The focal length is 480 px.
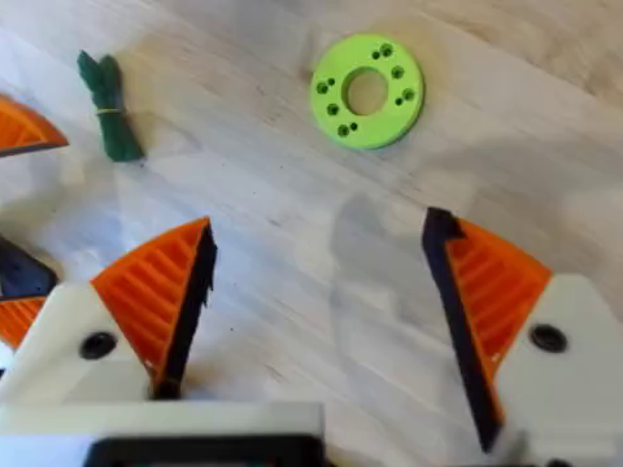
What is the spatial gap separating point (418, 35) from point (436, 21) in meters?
0.02

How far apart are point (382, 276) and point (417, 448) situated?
0.518 feet

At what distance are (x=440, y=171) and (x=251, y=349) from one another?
0.785 ft

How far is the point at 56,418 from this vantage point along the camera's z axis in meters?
0.13

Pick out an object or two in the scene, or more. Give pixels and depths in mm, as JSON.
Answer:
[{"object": "slim dark green vegetable", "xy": [108, 105], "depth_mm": 434}, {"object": "lime-green disc", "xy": [366, 90], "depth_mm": 393}]

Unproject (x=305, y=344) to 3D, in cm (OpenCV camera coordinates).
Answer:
(-0.6, 10.3, 44.2)

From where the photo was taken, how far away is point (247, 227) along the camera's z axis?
0.44 m

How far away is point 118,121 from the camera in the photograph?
1.434ft

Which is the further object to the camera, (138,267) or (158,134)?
(158,134)

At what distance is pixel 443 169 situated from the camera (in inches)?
15.57

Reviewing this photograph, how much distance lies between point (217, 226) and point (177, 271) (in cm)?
26.5

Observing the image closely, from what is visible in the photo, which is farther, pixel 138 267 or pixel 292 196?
pixel 292 196

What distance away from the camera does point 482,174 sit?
0.39 metres

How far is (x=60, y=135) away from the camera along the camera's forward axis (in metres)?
0.29

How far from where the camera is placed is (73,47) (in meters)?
0.46

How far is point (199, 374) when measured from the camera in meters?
0.47

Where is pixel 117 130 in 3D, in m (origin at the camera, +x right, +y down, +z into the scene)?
(-0.179, -0.095, 0.435)
